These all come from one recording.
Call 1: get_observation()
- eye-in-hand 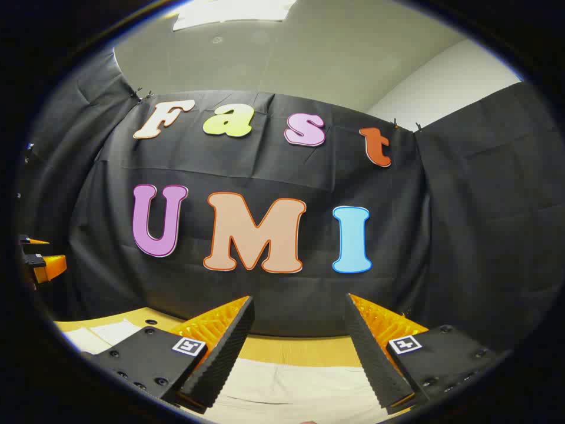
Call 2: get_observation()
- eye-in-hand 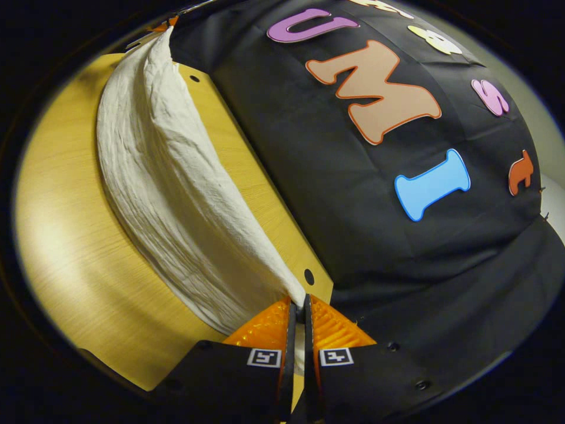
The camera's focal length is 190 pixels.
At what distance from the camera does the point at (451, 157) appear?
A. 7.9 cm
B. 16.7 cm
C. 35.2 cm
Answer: C.
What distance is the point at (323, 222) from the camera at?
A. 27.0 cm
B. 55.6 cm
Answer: B.
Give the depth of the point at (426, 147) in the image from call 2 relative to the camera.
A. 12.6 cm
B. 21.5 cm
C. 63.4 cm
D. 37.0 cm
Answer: D.
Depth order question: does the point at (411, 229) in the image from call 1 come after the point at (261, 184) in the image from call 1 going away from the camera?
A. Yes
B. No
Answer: A.
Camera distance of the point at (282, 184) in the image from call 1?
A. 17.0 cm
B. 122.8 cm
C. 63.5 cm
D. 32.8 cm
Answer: C.
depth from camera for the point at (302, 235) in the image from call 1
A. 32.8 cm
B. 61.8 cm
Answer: B.
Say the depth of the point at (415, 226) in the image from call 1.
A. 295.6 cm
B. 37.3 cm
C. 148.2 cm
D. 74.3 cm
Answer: D.
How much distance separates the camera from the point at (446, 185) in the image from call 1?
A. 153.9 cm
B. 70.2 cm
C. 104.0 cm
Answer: B.
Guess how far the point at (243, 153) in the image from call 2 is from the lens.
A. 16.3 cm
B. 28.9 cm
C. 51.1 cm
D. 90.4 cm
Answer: C.
